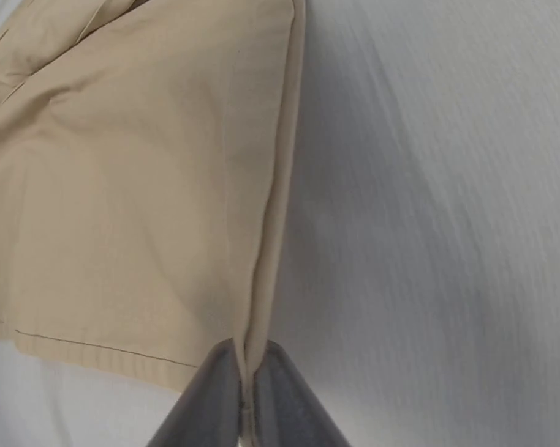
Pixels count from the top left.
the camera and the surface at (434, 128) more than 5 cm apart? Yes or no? yes
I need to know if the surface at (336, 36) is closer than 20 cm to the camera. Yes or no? yes
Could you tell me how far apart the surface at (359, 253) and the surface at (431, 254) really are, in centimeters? 2.5 cm
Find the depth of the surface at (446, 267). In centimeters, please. 10.6 cm
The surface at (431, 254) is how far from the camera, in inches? 4.3 in
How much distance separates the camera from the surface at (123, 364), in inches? 5.6 in
